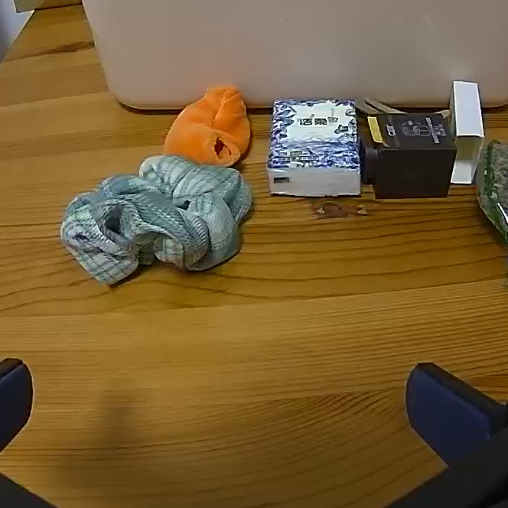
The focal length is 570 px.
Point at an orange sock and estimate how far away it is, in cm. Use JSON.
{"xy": [208, 127], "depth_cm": 30.7}
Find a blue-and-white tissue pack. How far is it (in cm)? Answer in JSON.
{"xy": [313, 156], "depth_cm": 28.4}
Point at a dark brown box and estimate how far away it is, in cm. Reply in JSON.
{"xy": [409, 154], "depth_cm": 27.0}
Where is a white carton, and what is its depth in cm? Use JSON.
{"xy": [466, 132], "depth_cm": 27.4}
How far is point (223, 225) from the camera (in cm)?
25.6
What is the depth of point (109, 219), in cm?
23.9
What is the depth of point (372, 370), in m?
0.219
